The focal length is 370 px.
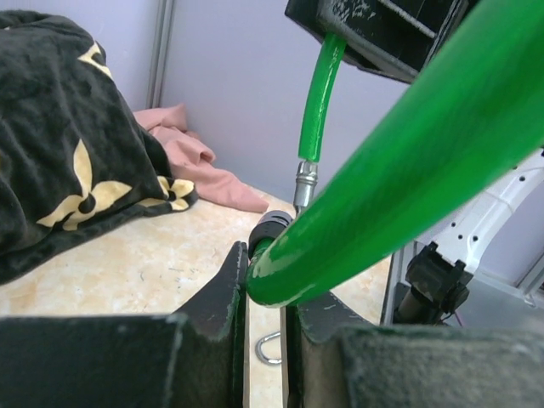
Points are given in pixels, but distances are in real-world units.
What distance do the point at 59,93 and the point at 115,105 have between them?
97 millimetres

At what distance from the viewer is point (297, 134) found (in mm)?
904

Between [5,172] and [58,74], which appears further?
[58,74]

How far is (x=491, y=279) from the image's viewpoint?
0.842 metres

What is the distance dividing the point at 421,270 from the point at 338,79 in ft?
1.530

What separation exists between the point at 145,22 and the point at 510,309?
3.387ft

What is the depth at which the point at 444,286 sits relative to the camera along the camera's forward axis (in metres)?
0.535

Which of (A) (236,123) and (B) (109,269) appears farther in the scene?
(A) (236,123)

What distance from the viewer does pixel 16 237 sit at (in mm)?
448

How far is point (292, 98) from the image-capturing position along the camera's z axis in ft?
2.864

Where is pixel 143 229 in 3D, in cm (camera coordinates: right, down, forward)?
(-23.0, 4.5, 65.3)

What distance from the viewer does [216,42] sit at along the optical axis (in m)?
0.890

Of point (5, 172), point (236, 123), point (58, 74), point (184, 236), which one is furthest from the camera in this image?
point (236, 123)

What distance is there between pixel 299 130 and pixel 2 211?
2.097 feet

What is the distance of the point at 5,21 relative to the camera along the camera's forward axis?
56.0 centimetres

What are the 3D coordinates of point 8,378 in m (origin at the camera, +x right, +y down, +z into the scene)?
(-0.024, 0.016, 0.033)

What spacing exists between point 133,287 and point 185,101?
60.3 centimetres

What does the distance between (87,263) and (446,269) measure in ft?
1.748

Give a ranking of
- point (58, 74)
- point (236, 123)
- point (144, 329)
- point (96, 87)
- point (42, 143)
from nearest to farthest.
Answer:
point (144, 329)
point (42, 143)
point (58, 74)
point (96, 87)
point (236, 123)

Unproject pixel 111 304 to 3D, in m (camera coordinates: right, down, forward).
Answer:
(-0.218, 0.137, 0.495)

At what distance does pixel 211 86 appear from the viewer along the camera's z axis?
3.080 feet

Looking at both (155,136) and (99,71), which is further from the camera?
(155,136)

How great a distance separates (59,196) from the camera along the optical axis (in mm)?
496
